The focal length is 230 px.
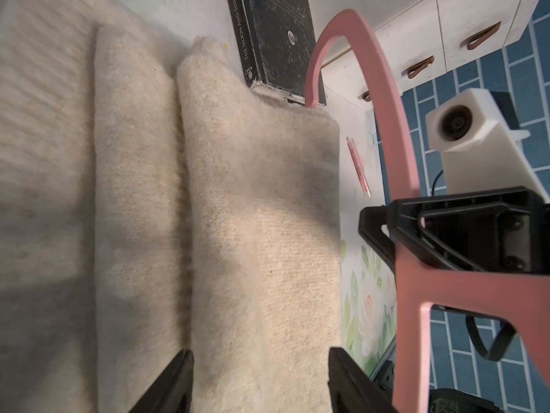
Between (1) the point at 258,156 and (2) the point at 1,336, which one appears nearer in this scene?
(2) the point at 1,336

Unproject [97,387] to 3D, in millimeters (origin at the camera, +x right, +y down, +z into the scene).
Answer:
(-86, 81, 101)

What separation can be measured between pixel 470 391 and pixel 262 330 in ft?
2.368

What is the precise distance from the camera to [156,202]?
0.378 feet

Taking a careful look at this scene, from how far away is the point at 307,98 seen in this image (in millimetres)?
237

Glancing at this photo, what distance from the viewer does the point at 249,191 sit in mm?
151

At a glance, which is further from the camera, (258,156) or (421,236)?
(258,156)

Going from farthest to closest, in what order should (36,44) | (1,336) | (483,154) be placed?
(483,154) → (36,44) → (1,336)

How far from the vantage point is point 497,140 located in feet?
0.505

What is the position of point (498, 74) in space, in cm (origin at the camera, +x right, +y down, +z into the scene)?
(48.9, -27.1, 56.2)

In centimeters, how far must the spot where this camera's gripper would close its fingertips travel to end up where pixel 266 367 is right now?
6.1

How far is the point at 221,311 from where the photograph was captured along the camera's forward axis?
117mm

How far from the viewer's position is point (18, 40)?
103mm

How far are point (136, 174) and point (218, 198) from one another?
4.2 centimetres

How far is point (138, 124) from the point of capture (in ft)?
0.378

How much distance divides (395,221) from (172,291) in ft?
0.386

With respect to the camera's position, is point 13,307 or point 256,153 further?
point 256,153

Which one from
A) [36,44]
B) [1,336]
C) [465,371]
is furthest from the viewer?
[465,371]

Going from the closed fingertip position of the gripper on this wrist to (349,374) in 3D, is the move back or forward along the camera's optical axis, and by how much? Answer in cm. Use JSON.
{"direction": "back", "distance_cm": 1.8}

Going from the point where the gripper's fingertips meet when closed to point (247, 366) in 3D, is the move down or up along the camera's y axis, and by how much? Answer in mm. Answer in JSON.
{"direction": "down", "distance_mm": 25}

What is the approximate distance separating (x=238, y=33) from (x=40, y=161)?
20.0 cm

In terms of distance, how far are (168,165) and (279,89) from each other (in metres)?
0.164

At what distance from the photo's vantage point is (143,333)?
0.102 meters

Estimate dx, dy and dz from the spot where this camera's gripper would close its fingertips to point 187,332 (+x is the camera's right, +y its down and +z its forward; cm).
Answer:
(-4.3, 0.9, 3.0)

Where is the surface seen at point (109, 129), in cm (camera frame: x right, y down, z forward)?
(-8.0, -3.4, 10.8)

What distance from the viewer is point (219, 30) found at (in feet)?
0.707

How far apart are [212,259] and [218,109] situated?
0.082 m
